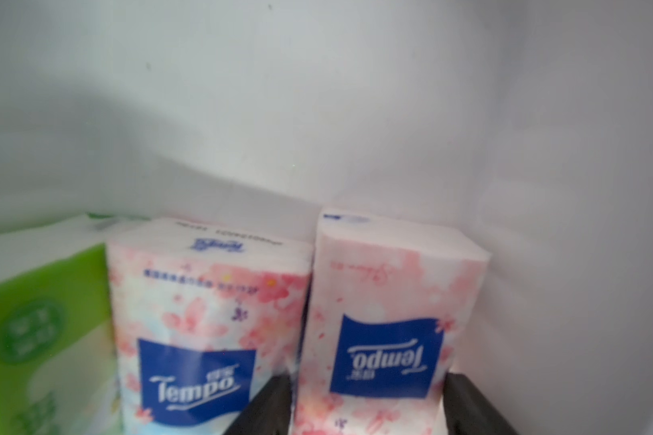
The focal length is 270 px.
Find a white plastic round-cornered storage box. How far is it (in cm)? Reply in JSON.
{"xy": [260, 140], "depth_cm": 9.3}
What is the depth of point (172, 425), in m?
0.08
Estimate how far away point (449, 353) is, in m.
0.09
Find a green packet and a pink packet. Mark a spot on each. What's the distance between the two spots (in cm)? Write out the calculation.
Green packet: pixel (37, 359), depth ≈ 5.9 cm
Pink packet: pixel (398, 272), depth ≈ 7.6 cm
Offset in the image plane ≈ 8.4 cm
Depth offset = 7.6 - 5.9 = 1.7 cm
Distance = √(offset in the image plane² + depth offset²) = √(8.4² + 1.7²) = 8.6 cm
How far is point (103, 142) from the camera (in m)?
0.09
